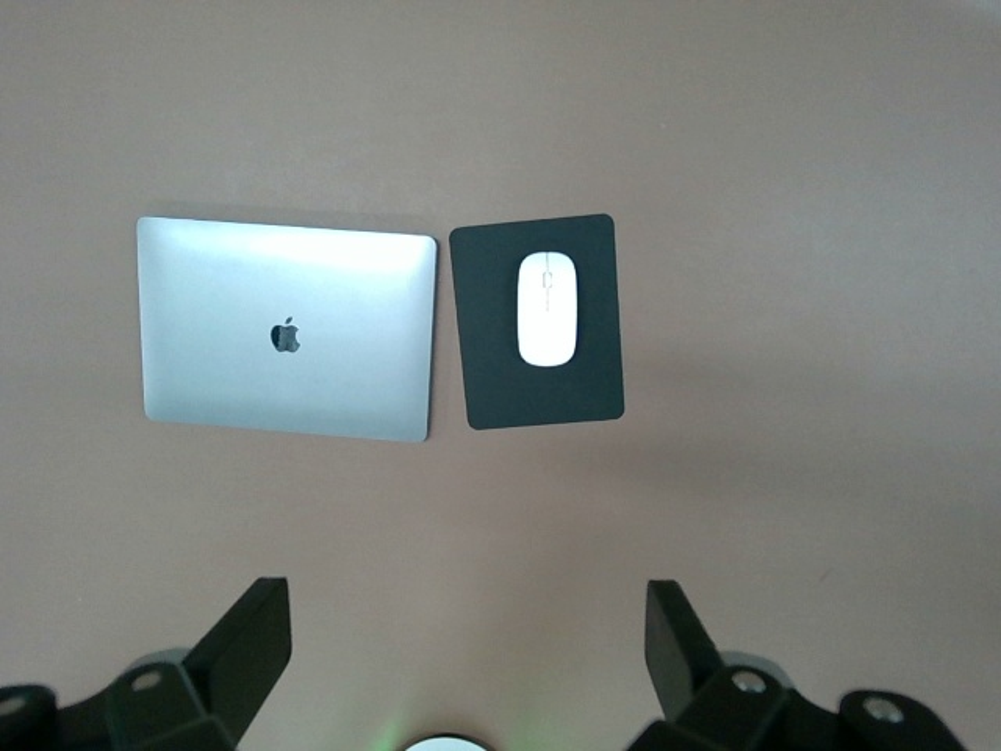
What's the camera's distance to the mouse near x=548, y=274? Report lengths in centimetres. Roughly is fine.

59

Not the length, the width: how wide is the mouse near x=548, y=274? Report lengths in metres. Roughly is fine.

0.06

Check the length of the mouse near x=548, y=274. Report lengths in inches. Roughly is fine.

4

